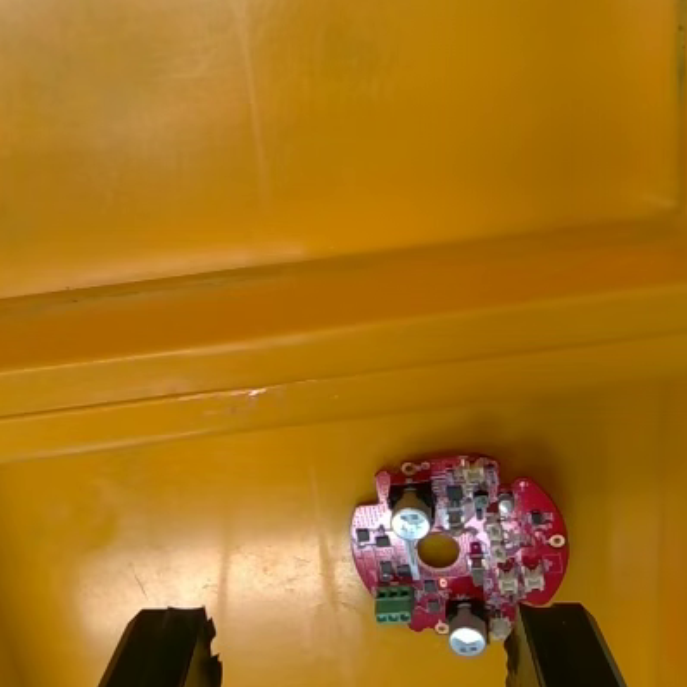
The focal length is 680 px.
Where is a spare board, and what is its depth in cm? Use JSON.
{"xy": [458, 556], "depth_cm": 29.0}
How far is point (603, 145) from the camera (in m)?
0.246
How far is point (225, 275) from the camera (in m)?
0.252
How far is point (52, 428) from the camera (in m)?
0.205
